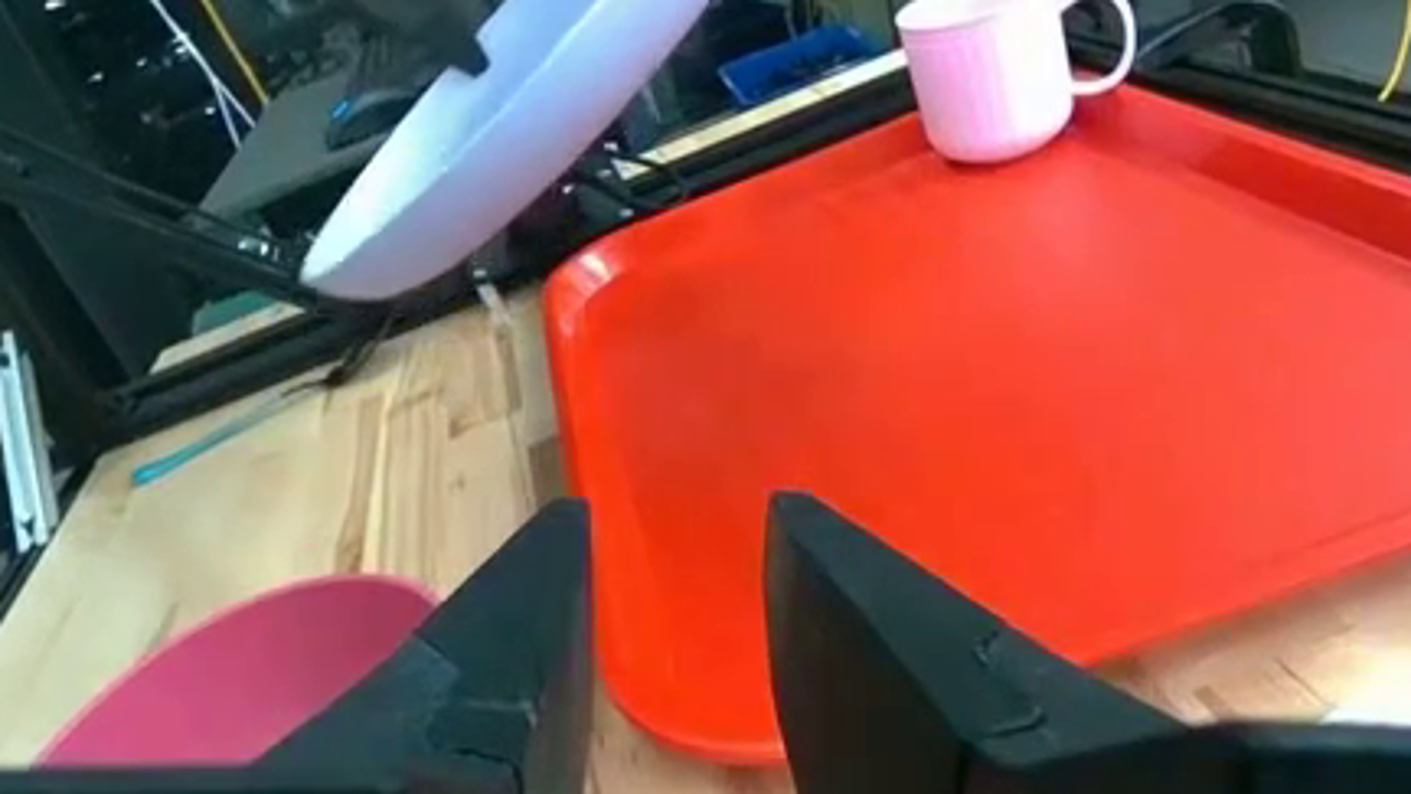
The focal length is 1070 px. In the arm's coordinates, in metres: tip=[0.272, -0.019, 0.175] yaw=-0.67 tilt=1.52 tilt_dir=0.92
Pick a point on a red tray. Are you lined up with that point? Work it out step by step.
Red tray: at (1164, 364)
Spot straight below the gripper: below the image
Offset right in the image ≈ 0.160 m
Offset up in the image ≈ 0.280 m
Image right, in the arm's axes = (cos(yaw), sin(yaw)) = (cos(-0.67), sin(-0.67)) = (0.784, -0.621)
Image up, in the arm's axes = (-sin(yaw), cos(yaw)) = (0.621, 0.784)
Move = offset right * image right + offset up * image up = 0.160 * (0.784, -0.621) + 0.280 * (0.621, 0.784) = (0.299, 0.120) m
New position = tip + move = (0.272, -0.019) + (0.299, 0.120) = (0.571, 0.101) m
Length of the move = sqrt(0.299^2 + 0.120^2) = 0.322 m
Lined up (within 0.02 m)? 0.322 >= 0.02, so no
